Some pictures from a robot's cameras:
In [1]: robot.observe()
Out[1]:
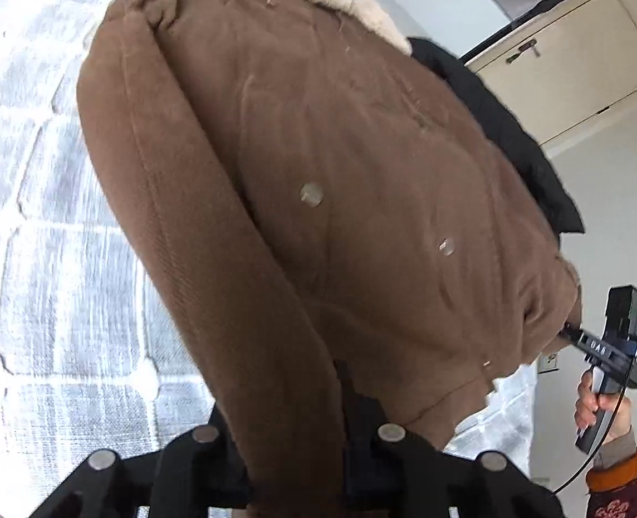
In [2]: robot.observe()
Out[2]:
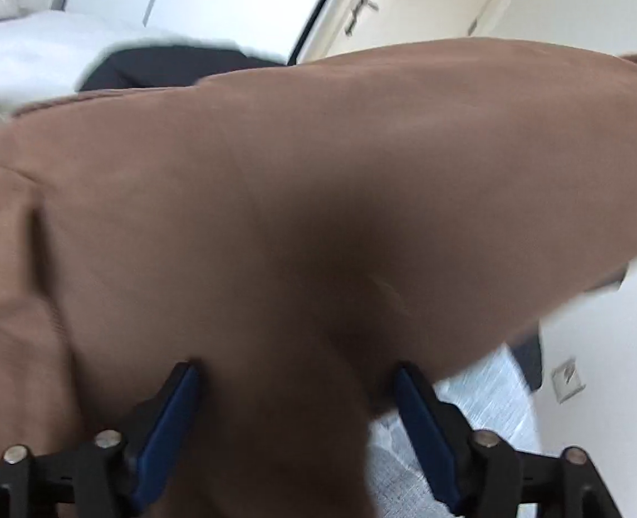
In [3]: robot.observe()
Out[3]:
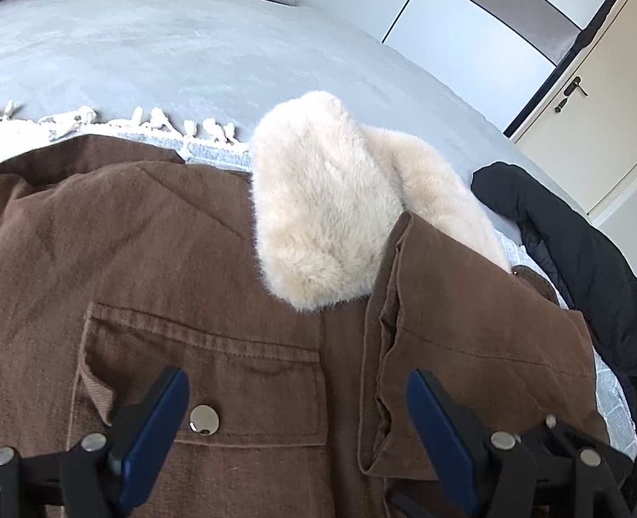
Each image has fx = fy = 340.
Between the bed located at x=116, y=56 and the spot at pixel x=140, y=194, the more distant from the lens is the bed located at x=116, y=56.
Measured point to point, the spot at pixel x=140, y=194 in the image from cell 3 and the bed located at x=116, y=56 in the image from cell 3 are 0.304 metres apart.
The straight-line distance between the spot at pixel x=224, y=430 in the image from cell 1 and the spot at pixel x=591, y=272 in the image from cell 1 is 1.758 metres.
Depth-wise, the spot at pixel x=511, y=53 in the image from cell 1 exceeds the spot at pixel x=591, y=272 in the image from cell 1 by 0.548 metres.
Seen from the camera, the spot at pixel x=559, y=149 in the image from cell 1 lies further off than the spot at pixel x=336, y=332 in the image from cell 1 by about 1.945 metres.
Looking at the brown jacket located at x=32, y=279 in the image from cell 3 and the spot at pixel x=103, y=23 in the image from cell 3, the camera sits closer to the brown jacket located at x=32, y=279 in the image from cell 3.
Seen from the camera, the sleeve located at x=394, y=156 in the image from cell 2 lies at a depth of 0.111 metres.
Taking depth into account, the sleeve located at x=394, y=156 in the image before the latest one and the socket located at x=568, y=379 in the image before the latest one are 0.984 metres apart.
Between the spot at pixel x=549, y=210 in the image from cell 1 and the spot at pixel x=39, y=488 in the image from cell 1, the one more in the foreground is the spot at pixel x=39, y=488 in the image from cell 1.
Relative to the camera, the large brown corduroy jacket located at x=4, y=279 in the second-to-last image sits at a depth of 0.085 metres.
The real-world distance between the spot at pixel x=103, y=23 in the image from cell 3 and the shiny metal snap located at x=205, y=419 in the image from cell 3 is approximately 0.589 metres.
